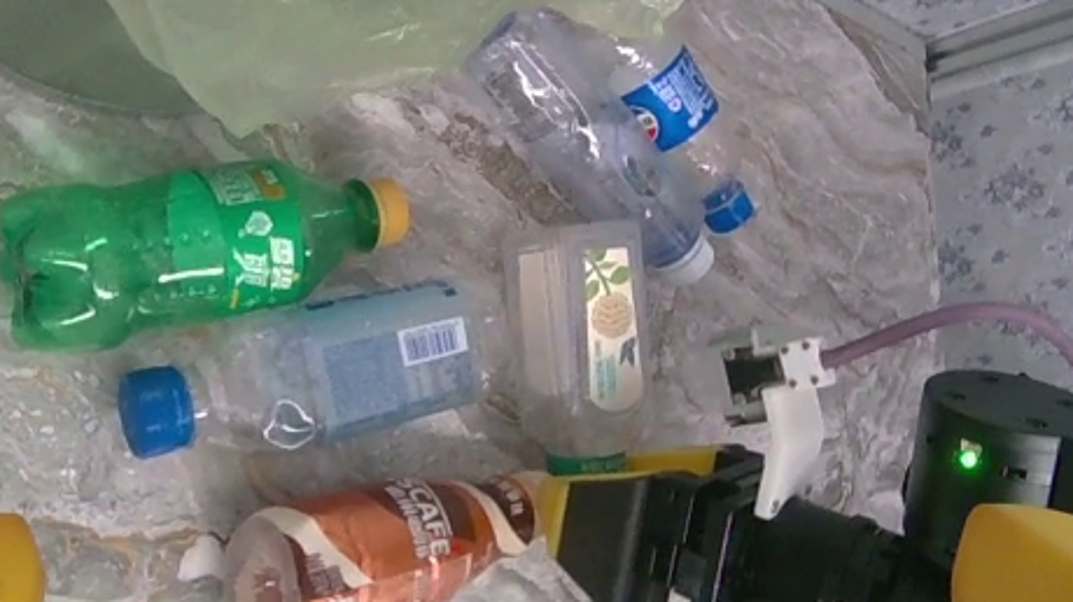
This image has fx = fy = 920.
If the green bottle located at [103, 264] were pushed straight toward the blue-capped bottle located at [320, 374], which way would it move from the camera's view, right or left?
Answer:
Right.
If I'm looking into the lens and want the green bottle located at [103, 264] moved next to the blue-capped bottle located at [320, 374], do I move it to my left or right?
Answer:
Left.
